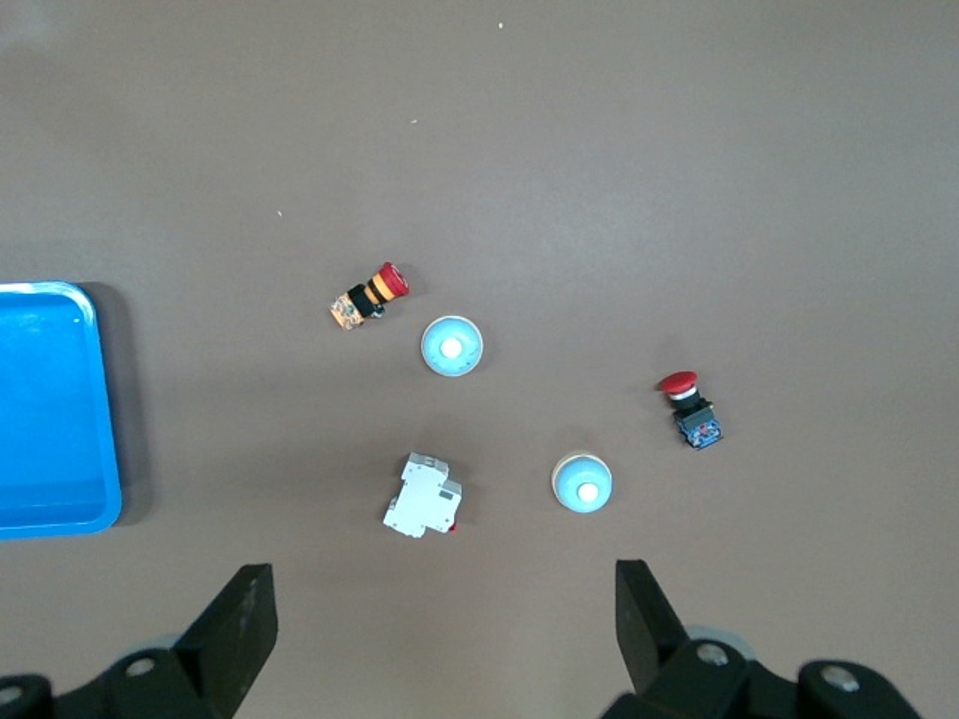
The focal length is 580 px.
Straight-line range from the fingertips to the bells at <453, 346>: 43.1cm.
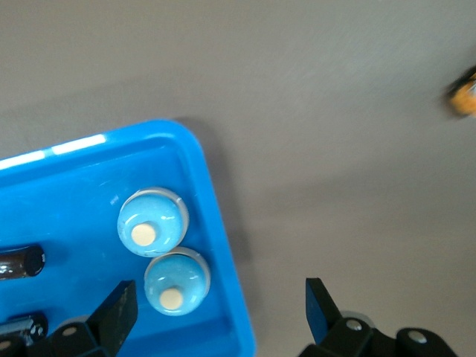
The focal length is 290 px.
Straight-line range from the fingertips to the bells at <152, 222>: 10.4cm.
